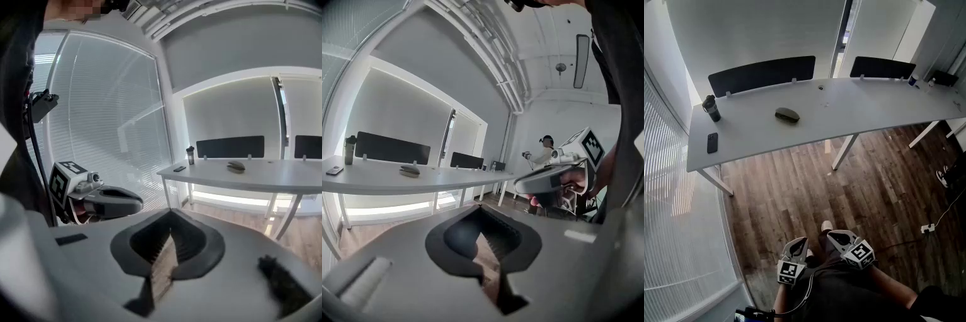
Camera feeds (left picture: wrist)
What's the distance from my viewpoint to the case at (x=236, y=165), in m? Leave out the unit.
0.606
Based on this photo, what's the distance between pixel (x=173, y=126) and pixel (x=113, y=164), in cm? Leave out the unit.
91.7
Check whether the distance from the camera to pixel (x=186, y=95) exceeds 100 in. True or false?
false
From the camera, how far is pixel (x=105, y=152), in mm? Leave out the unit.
739
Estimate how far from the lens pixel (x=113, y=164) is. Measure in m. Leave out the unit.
0.785
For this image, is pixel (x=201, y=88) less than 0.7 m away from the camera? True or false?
false
